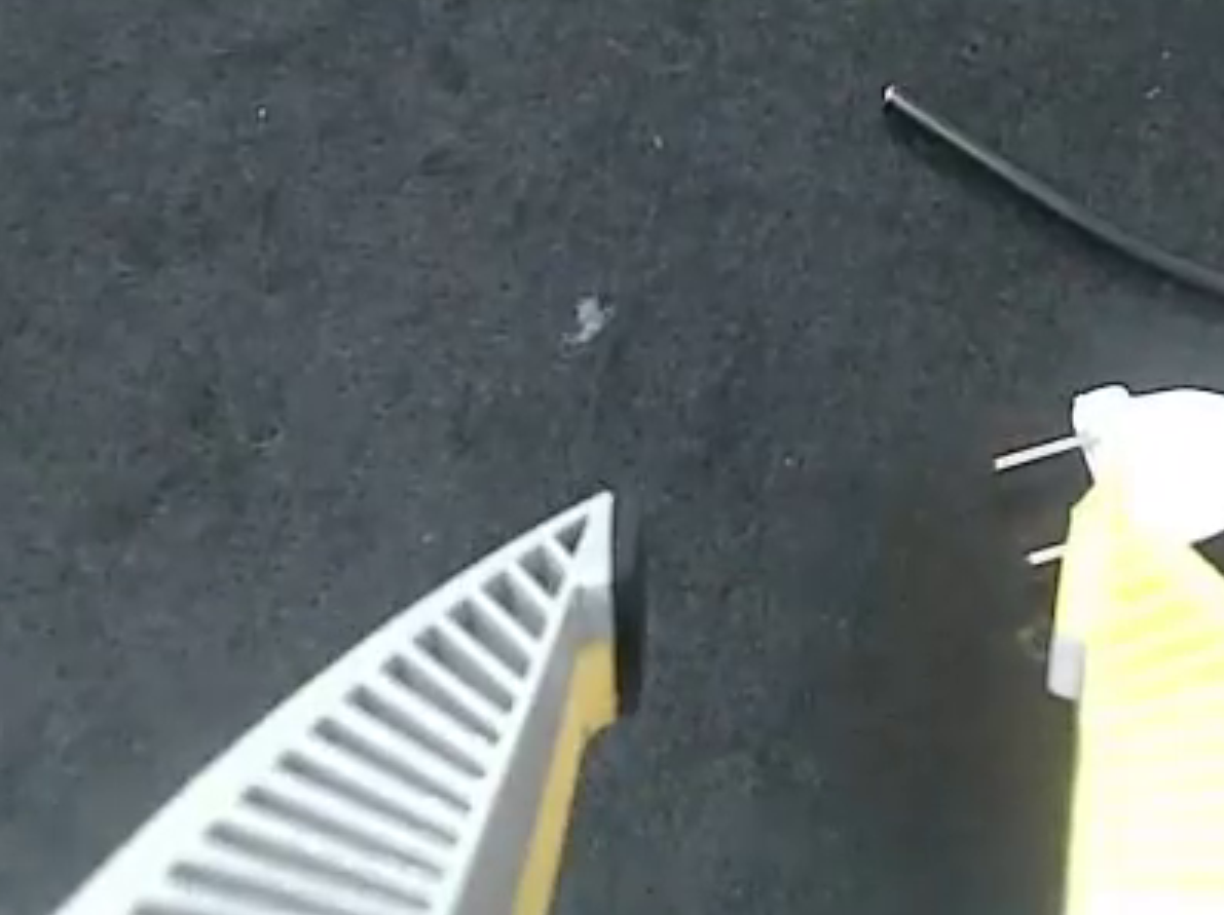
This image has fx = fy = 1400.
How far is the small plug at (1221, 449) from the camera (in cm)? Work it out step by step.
True span ≈ 1.7 cm
Opposite edges: (1221, 394), (1223, 529)
Span in the image = √((1223 − 1221)² + (529 − 394)²) = 135 px
Distance from the camera = focal length × true span ÷ span in the image = 1400 × 1.7 ÷ 135 = 17.6 cm
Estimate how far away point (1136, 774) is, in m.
0.097
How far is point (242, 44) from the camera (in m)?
0.201
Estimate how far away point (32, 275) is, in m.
0.192
